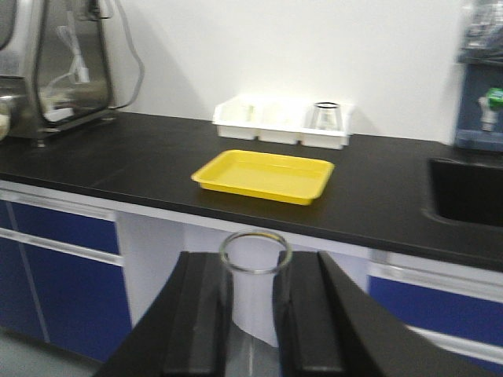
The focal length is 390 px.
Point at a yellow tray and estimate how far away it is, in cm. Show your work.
Pixel: (266, 176)
Endpoints: (201, 168), (325, 184)
Apparent span = sqrt((325 - 201)^2 + (184 - 168)^2) = 125 px
Actual span: about 33.6 cm
Depth = focal length * actual span / apparent span = 390 * 33.6 / 125 = 104.8 cm
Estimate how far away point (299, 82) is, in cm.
148.2
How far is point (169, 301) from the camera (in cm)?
9.5
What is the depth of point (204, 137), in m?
1.443
